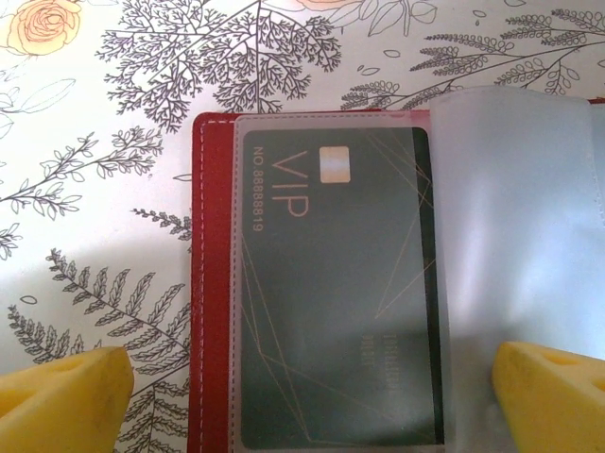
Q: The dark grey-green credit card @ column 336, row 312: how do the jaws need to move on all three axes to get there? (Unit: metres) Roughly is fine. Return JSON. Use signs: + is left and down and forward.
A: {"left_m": -0.01, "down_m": -0.01, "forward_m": 0.01}
